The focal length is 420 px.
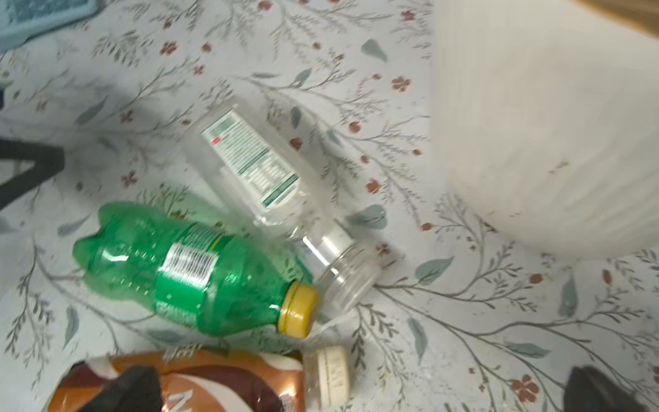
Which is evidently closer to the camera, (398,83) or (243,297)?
(243,297)

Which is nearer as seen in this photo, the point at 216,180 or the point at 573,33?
the point at 573,33

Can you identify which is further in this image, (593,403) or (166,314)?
(166,314)

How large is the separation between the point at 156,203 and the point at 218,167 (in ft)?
0.314

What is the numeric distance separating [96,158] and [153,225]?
0.137m

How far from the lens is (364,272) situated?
27.6cm

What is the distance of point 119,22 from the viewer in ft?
1.430

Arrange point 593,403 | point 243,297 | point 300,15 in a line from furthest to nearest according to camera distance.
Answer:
point 300,15, point 243,297, point 593,403

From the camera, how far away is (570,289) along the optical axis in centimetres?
29.0

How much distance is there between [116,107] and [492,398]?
382 millimetres

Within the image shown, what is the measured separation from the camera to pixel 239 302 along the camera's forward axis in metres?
0.267

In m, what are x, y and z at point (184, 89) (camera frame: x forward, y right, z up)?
(0.395, -0.135, 0.104)

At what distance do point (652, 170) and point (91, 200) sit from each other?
1.268ft

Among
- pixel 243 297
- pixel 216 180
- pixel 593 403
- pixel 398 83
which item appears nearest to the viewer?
pixel 593 403

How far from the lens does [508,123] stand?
0.197m

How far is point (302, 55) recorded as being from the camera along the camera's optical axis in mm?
393

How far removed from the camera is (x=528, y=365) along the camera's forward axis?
0.278 metres

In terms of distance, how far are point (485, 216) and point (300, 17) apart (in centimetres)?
26.2

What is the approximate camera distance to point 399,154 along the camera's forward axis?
0.344 metres

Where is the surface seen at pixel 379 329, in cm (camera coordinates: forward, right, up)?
(29.8, 3.6, -7.8)

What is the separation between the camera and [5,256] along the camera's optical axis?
0.355 metres

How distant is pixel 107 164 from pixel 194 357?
19.8cm

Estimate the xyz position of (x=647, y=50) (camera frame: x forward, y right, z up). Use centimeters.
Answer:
(11.5, 9.8, 4.5)
